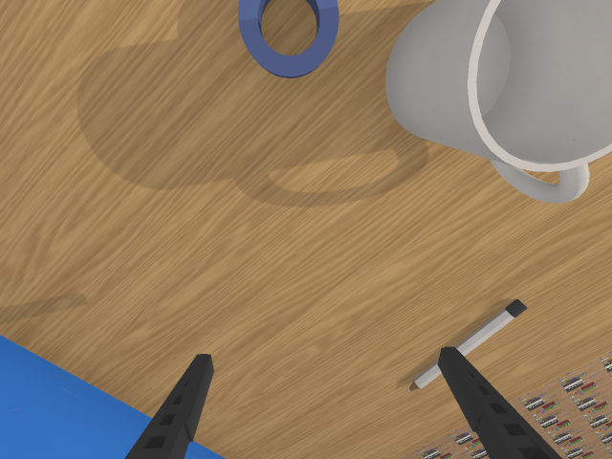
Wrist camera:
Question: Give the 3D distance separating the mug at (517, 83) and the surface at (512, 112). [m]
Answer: 0.019m.

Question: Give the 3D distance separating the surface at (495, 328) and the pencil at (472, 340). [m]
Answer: 0.023m.

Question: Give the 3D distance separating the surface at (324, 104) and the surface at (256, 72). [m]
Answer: 0.045m.

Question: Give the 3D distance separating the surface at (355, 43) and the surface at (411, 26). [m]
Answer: 0.032m.

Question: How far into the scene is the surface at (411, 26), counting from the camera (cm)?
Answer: 15.7cm.

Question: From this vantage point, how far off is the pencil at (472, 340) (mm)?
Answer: 266mm.

